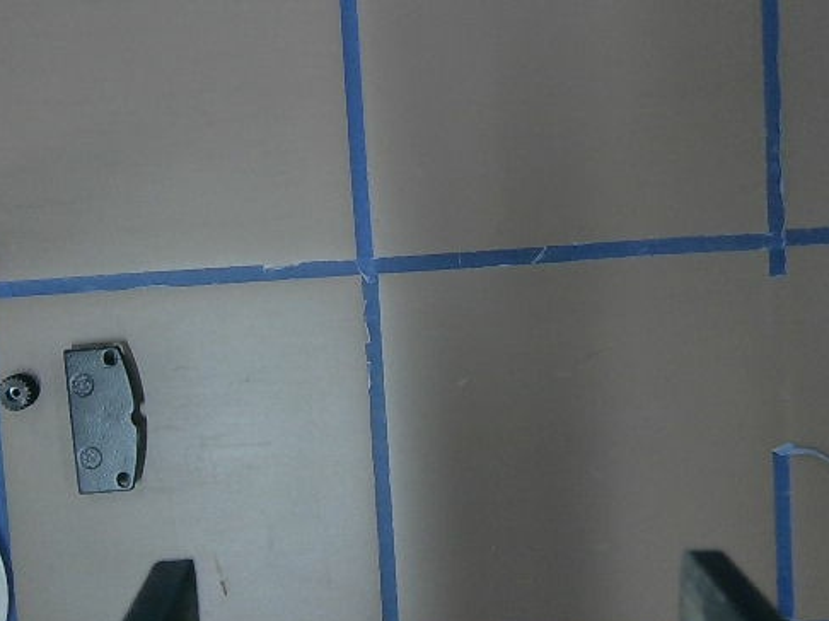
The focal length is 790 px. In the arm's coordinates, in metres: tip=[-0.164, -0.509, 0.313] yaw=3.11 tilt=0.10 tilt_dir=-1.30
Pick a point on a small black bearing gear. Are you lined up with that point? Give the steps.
Small black bearing gear: at (19, 389)
Where the gripper would land: (412, 374)
Error right in the picture: about -0.239 m
Error up in the picture: about -0.005 m
Picture right, in the arm's axes = (cos(yaw), sin(yaw)) = (cos(3.11), sin(3.11)) = (-1.000, 0.032)
Picture up, in the arm's axes = (-sin(yaw), cos(yaw)) = (-0.032, -1.000)
Move = error right * picture right + error up * picture up = -0.239 * (-1.000, 0.032) + (-0.005) * (-0.032, -1.000) = (0.239, -0.003) m
New position = tip + move = (-0.164, -0.509) + (0.239, -0.003) = (0.075, -0.512) m
Distance to move = sqrt(0.239^2 + (-0.003)^2) = 0.239 m
Lined up (within 0.02 m)? 0.239 >= 0.02, so no
